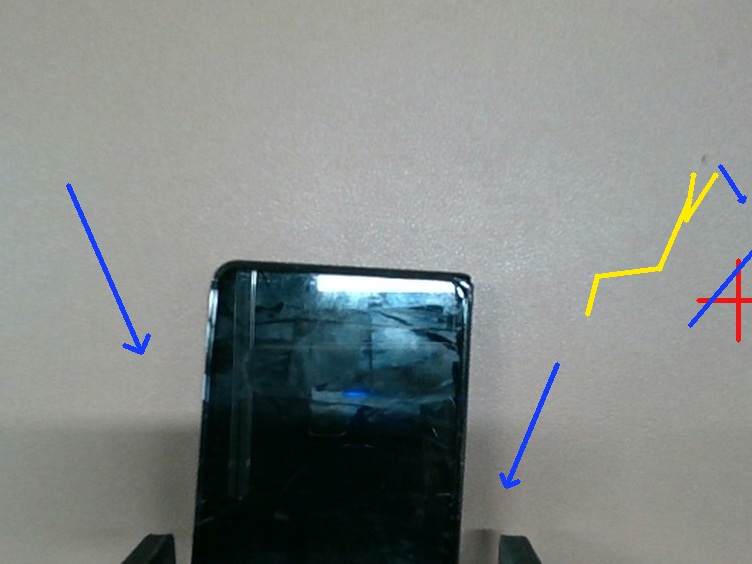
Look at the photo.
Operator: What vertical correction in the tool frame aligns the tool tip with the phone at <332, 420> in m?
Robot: 0.044 m up.
